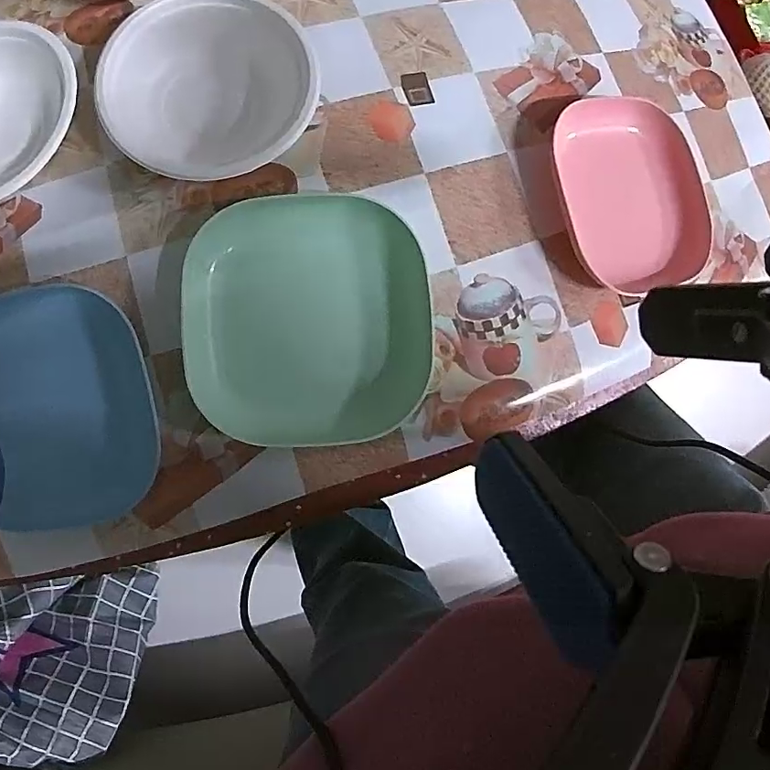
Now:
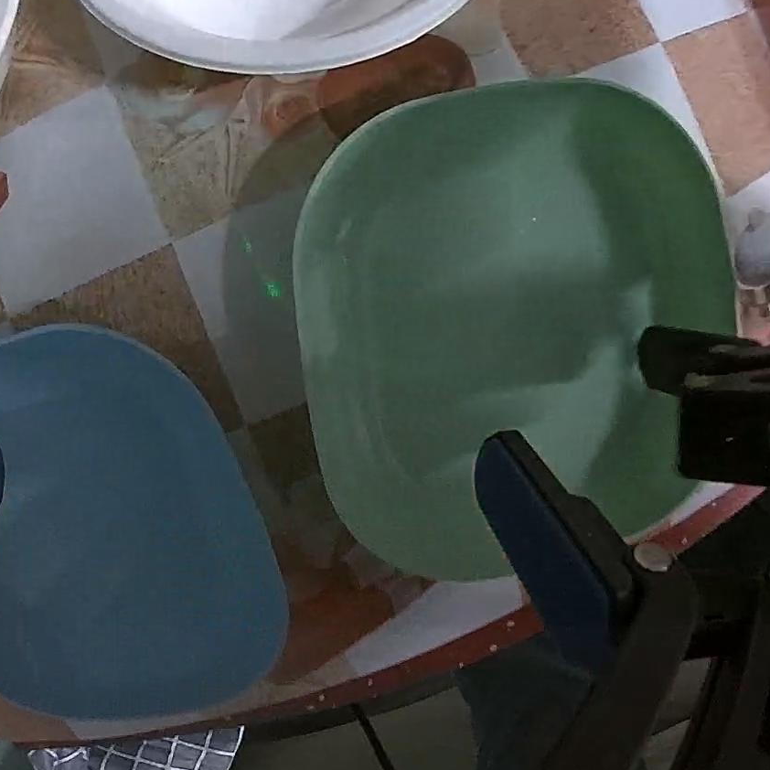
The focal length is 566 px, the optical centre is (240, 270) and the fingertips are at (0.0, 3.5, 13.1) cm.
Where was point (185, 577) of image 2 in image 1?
[106, 438]
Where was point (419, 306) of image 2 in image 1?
[248, 304]
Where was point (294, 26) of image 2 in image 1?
[203, 154]
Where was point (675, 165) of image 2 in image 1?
[400, 243]
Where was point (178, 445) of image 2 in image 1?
[115, 359]
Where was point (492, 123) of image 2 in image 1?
[298, 214]
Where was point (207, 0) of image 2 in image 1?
[163, 134]
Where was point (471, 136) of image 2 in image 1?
[285, 220]
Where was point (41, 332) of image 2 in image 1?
[52, 290]
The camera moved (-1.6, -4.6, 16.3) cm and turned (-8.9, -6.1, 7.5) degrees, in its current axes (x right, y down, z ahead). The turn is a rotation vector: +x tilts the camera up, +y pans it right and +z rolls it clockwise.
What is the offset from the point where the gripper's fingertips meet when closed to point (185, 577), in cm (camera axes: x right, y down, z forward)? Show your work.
Match in image 1: (106, 438)
Lens distortion: too large to triangulate
Depth by eye ~ 16.0 cm
Right of the camera ~ -1.8 cm
Down from the camera ~ 9.8 cm
From the fingertips = (right, down, depth) - fingertips = (-1.8, 9.8, 16.0) - (0.0, 3.5, 13.1) = (-1.8, 6.3, 2.9) cm
Between the fingers? no
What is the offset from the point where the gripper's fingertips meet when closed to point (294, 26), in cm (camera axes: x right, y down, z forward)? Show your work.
Match in image 1: (203, 154)
Lens distortion: too large to triangulate
Depth by eye ~ 16.3 cm
Right of the camera ~ 1.7 cm
Down from the camera ~ -7.6 cm
From the fingertips = (right, down, depth) - fingertips = (1.7, -7.6, 16.3) - (0.0, 3.5, 13.1) = (1.7, -11.1, 3.2) cm
Between the fingers? no
